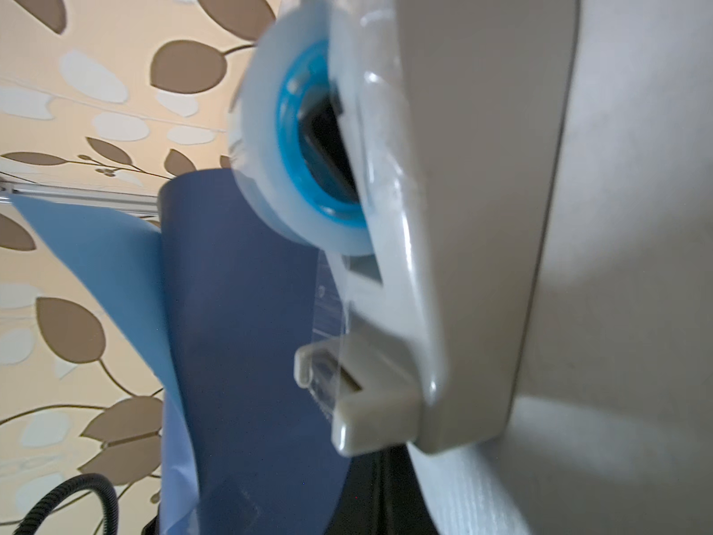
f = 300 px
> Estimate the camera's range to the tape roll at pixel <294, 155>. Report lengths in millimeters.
Approx. 59 millimeters
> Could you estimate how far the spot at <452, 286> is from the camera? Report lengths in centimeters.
Approx. 5.9 centimeters
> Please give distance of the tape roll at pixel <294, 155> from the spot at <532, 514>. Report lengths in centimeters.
Approx. 9.7 centimeters
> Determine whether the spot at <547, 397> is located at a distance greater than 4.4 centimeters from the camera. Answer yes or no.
Yes
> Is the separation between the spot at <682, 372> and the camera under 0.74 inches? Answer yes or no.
No
